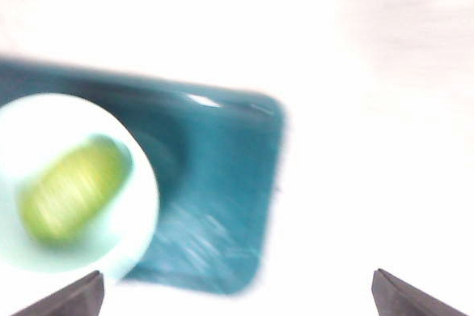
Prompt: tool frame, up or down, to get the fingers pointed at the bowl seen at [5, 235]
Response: down

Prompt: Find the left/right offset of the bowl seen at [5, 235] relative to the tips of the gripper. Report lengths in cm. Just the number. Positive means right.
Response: -15.4

